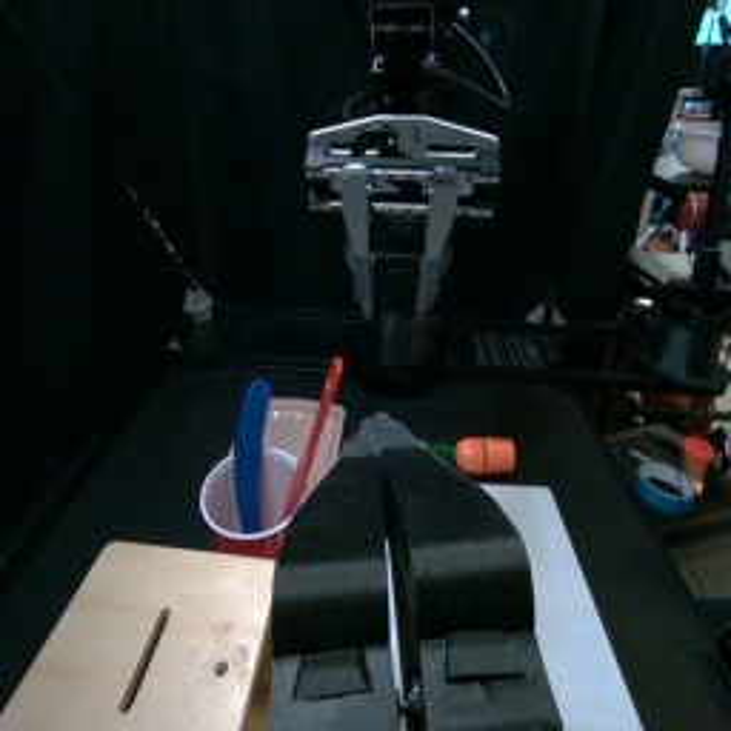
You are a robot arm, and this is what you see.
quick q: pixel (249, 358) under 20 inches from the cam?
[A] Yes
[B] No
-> B
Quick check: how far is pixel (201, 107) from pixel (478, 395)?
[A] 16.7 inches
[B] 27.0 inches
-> B
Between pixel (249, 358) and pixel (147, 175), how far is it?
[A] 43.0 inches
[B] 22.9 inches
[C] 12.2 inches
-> C
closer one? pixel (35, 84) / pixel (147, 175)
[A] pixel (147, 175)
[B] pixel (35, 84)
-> B
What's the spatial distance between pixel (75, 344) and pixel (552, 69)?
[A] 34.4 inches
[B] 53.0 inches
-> A
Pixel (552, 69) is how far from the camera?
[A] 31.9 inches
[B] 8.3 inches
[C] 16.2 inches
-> A
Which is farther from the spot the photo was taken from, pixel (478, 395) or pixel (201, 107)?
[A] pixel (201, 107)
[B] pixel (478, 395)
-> A
